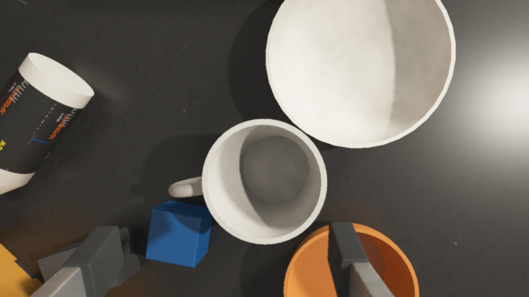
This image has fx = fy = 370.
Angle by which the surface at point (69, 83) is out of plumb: 0 deg
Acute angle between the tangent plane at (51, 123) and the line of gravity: 27 deg
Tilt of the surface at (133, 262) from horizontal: 90 deg
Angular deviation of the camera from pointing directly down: 7 deg
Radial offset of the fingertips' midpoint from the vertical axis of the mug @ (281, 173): 1.4 centimetres
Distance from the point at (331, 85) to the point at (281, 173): 9.4 centimetres
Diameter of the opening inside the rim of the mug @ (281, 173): 7.9 centimetres
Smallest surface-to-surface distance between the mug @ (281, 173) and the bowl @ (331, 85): 0.5 centimetres
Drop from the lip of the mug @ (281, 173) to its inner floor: 9.9 centimetres
